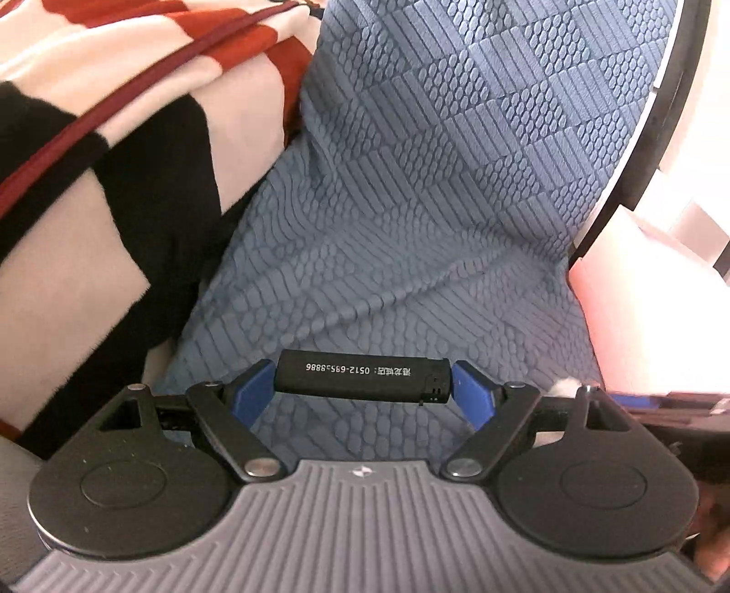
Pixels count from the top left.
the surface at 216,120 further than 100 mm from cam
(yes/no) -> Yes
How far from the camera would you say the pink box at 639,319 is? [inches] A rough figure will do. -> Roughly 10 in
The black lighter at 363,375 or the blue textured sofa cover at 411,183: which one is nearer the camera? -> The black lighter
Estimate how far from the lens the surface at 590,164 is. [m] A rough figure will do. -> Roughly 0.31 m
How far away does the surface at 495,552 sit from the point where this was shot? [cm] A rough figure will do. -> Roughly 4 cm
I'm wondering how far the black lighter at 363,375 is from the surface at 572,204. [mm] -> Roughly 360 mm
